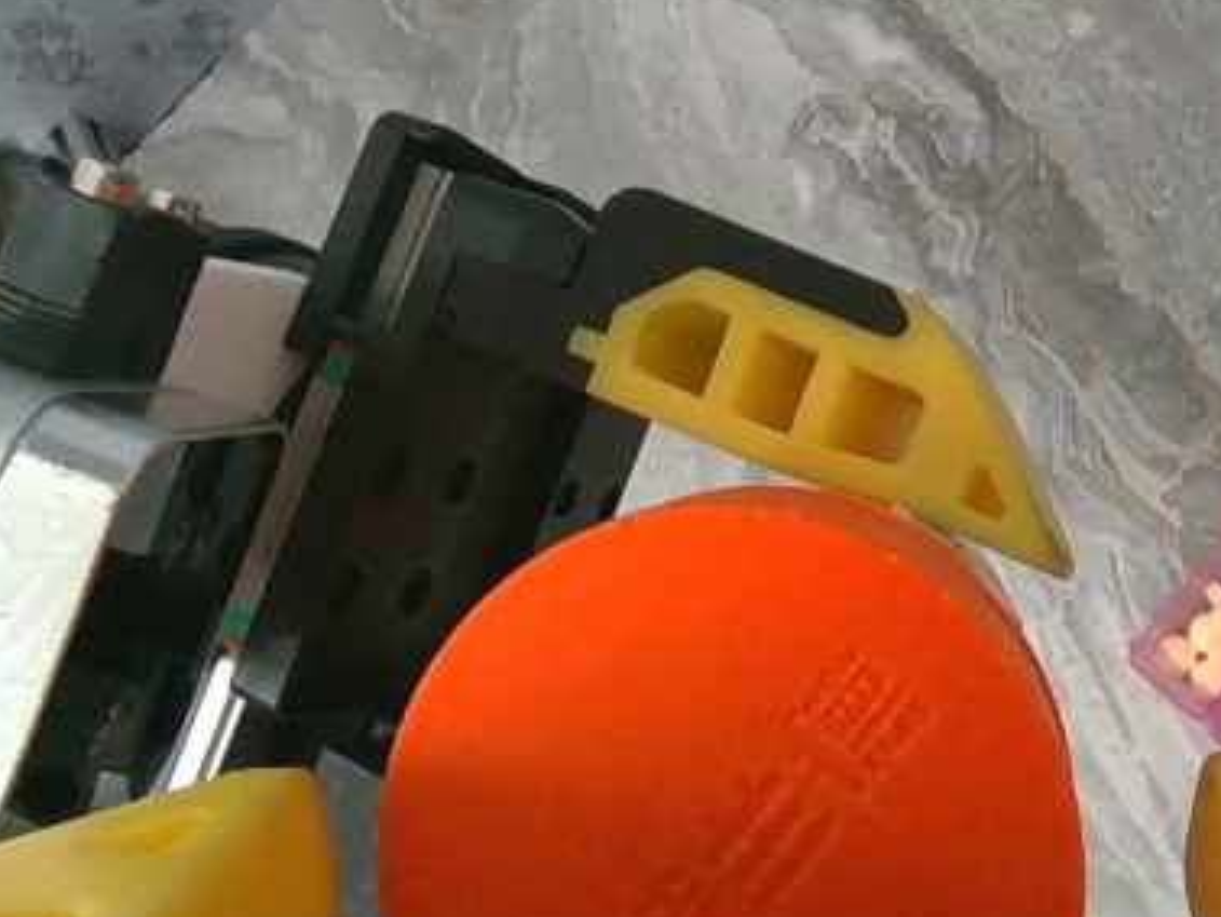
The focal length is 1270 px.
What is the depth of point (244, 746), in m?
0.16
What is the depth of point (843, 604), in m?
0.09
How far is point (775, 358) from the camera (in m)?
0.15
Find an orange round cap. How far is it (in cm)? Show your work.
Position in the image: (730, 811)
Endpoints: (387, 803), (1073, 803)
Span in the image = 1073 − 387 = 686 px
Actual span ≈ 4.8 cm
Depth = focal length × actual span / span in the image = 1270 × 4.8 / 686 = 8.9 cm
